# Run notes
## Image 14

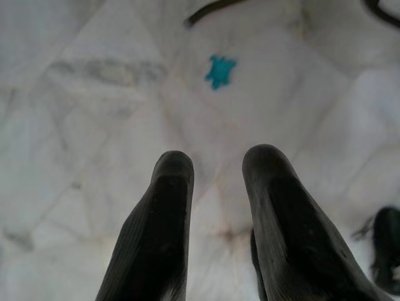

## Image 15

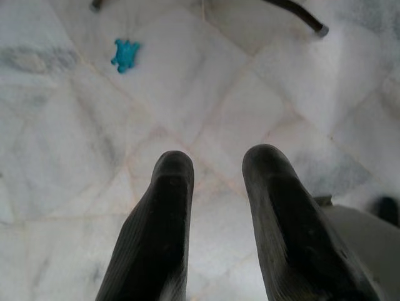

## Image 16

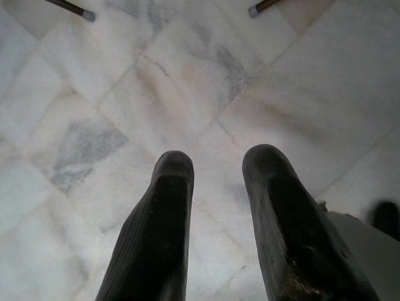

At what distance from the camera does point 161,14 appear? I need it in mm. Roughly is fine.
702 mm
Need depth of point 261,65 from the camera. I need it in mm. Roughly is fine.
659 mm
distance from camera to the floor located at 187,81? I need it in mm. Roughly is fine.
684 mm
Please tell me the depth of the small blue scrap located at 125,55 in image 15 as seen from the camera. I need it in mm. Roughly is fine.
683 mm
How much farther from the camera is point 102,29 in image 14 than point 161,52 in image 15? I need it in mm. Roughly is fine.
139 mm
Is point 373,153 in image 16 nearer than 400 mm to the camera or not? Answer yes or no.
no
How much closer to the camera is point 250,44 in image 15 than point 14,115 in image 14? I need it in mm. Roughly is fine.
201 mm
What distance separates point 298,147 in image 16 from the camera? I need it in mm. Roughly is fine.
643 mm
